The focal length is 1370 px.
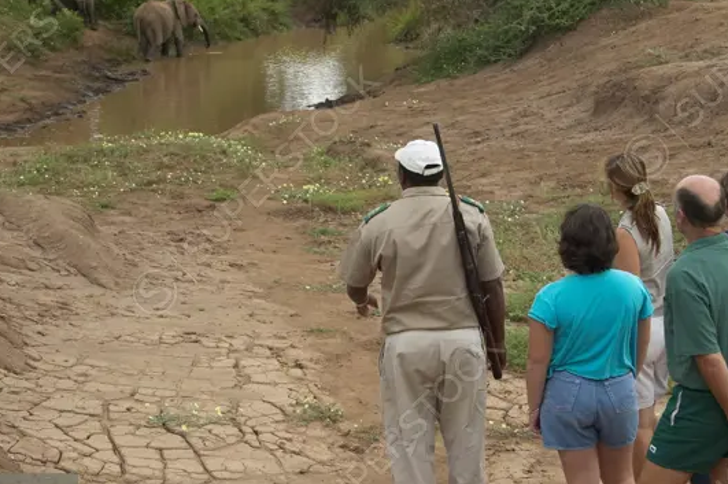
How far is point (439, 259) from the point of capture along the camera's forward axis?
17.7 ft

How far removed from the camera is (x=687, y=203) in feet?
15.6

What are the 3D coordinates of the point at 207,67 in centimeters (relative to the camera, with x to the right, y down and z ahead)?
(-339, -378, 2971)

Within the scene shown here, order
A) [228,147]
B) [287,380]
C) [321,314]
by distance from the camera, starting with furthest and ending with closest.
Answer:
[228,147], [321,314], [287,380]

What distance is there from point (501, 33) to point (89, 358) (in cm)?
1439

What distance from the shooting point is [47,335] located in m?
8.91

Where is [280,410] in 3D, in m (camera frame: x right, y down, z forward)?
(-0.48, 0.96, 7.85)

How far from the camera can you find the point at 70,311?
959 cm

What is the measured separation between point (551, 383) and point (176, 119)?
18.8m

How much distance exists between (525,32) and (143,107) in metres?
7.40

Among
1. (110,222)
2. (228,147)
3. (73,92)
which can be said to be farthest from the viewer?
(73,92)

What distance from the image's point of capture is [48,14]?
28.9m

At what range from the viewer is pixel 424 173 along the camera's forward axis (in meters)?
5.42

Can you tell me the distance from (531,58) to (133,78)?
1000cm

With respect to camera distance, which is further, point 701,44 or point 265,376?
point 701,44

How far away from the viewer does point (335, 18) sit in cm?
2629

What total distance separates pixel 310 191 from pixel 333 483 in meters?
8.13

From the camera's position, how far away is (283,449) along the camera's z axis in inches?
286

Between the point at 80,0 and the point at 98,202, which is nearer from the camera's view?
the point at 98,202

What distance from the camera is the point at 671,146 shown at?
14.5 meters

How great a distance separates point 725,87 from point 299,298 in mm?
6589

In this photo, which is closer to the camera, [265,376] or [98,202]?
[265,376]

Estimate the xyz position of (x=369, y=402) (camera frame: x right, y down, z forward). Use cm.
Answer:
(3, 96, 819)
